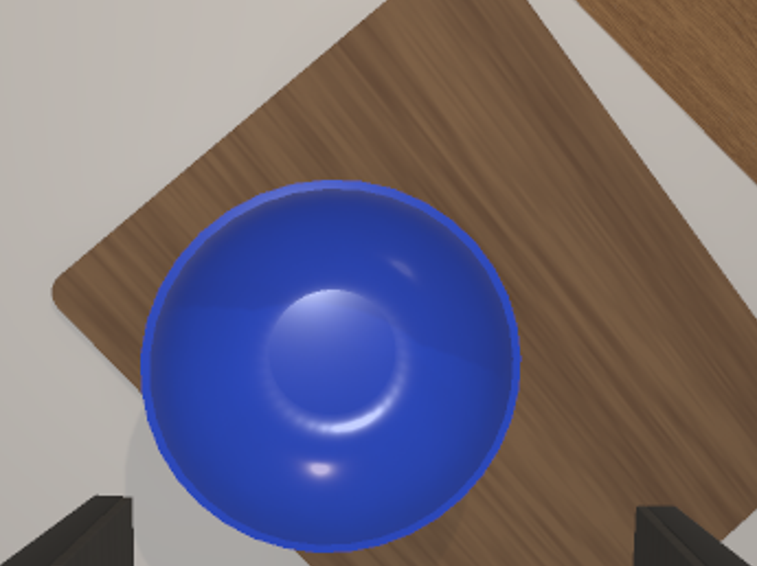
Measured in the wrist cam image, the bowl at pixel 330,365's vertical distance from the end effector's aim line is 0.5 cm up.
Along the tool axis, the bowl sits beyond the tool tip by 13.9 cm.
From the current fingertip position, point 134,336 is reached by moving 10.1 cm to the left, 1.8 cm up and 13.1 cm forward.
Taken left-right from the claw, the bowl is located 2.3 cm to the left.
